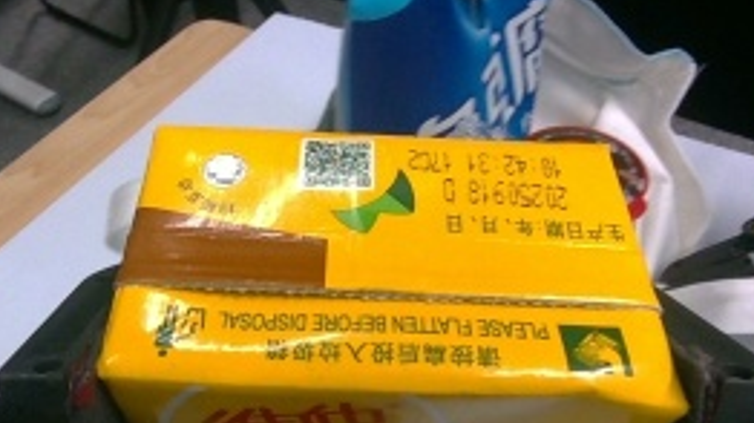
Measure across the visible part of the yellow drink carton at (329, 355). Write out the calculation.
Actual span ≈ 6.6 cm
Edge pixels: (102, 346), (674, 370)
Span in the image = √((674 − 102)² + (370 − 346)²) = 573 px
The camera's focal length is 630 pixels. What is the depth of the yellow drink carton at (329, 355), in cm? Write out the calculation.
Depth = focal length × actual span ÷ span in the image = 630 × 6.6 ÷ 573 = 7.3 cm
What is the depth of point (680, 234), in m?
0.324
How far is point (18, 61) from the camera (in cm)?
161.0
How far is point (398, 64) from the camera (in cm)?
16.8
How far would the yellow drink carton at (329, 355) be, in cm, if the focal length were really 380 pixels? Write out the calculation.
Depth = focal length × actual span ÷ span in the image = 380 × 6.6 ÷ 573 = 4.4 cm
